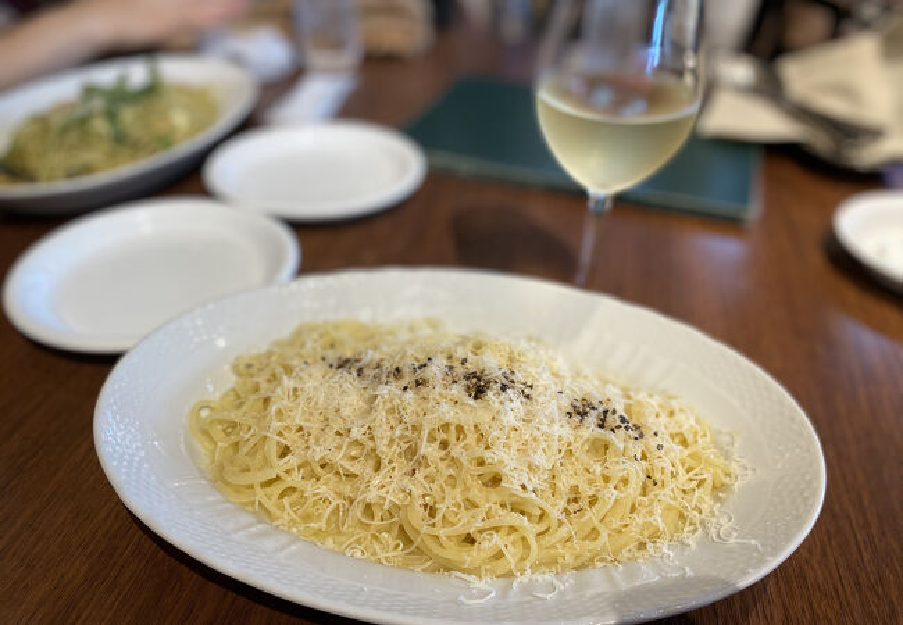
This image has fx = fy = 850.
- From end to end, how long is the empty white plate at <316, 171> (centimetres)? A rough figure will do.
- 15 centimeters.
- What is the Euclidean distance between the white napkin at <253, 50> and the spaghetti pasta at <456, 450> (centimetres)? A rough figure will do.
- 52 centimeters.
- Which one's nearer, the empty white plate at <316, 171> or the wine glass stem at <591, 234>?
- The wine glass stem.
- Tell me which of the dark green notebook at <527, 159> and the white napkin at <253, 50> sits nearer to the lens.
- The dark green notebook.
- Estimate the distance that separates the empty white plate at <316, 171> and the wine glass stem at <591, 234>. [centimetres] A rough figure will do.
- 22 centimeters.
